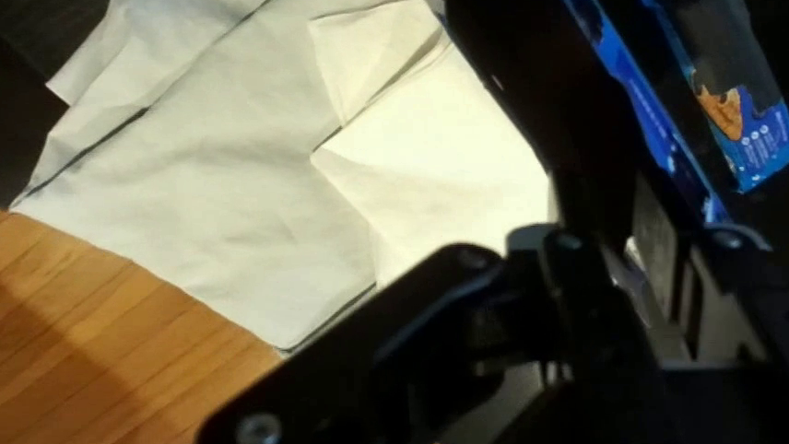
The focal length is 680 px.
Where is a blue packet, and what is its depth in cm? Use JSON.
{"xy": [725, 70], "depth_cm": 36.5}
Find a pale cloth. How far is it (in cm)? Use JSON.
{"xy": [200, 98], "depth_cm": 32.7}
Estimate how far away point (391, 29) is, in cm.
32.6
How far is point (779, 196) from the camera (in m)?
0.41
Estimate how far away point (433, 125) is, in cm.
33.4
